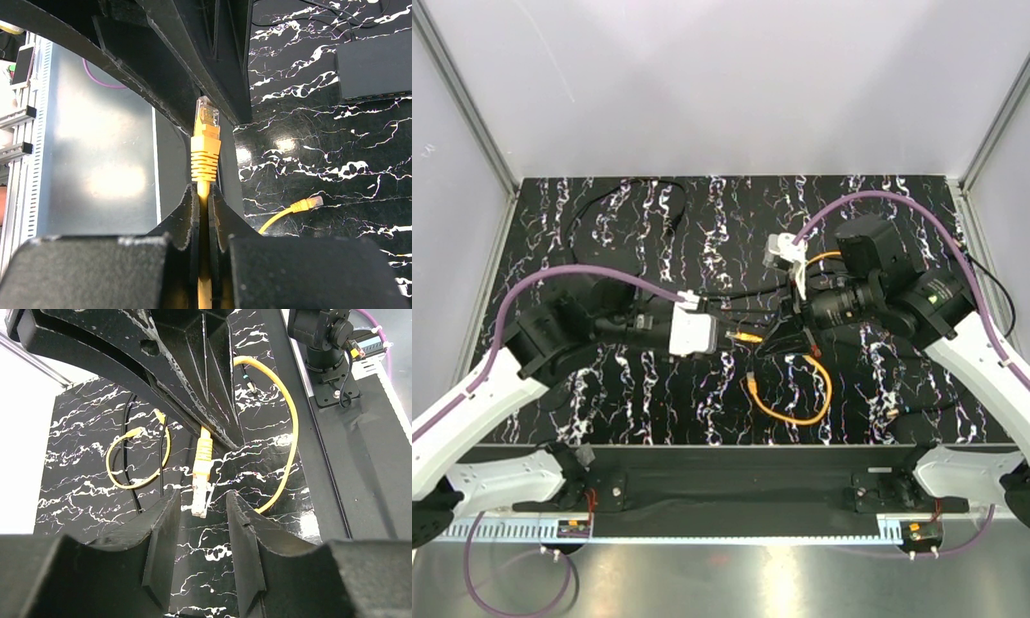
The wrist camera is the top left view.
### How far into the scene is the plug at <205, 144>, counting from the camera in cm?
Somewhere near 12.5 centimeters.

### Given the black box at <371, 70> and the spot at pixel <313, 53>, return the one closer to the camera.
That's the black box at <371, 70>.

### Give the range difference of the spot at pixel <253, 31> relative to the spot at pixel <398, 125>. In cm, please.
13.5 centimeters behind.

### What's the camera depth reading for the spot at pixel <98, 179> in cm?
It's roughly 57.4 centimeters from the lens.

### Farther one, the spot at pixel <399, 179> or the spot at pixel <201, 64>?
My answer is the spot at pixel <399, 179>.

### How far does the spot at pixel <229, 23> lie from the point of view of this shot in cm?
Roughly 12.3 centimeters.

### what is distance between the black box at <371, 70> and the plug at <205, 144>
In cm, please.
roughly 39.8 centimeters

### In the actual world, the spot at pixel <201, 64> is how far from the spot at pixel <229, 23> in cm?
Best guess: 3.4 centimeters.

